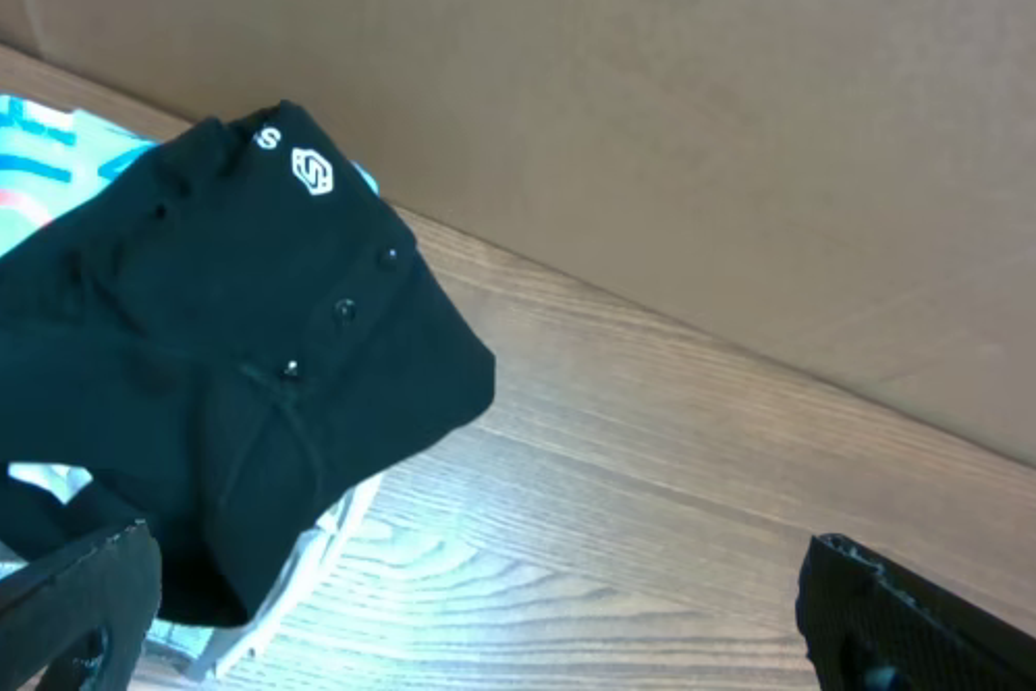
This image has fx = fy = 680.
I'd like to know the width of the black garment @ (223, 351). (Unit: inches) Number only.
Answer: 9.4
